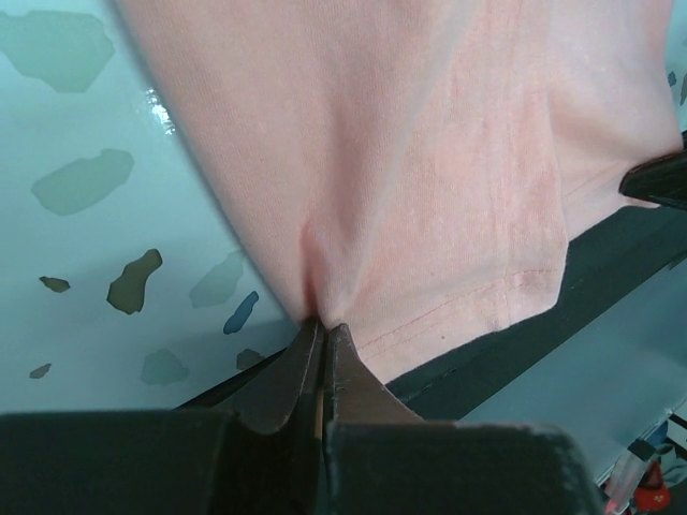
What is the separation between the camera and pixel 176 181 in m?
0.10

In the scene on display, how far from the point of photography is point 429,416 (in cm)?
21.6

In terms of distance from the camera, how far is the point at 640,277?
0.30m

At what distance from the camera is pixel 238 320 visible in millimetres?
131

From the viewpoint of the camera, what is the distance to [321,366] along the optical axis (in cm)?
10.2

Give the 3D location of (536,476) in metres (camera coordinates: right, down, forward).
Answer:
(0.014, 0.016, 0.031)

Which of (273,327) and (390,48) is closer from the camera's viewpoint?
(390,48)

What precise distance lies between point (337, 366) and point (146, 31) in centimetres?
8.2

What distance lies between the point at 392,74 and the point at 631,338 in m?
0.36

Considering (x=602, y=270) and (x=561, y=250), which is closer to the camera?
(x=561, y=250)

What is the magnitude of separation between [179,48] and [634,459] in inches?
28.40

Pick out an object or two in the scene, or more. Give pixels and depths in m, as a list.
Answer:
- pink cloth (429, 193): 0.144 m

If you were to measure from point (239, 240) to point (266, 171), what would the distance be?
0.071ft

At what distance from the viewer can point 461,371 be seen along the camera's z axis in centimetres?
21.5

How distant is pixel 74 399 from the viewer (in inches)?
4.45

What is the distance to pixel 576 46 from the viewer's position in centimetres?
15.1

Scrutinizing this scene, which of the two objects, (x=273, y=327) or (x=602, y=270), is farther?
(x=602, y=270)

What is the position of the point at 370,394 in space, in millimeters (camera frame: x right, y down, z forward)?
(4, 27, 83)
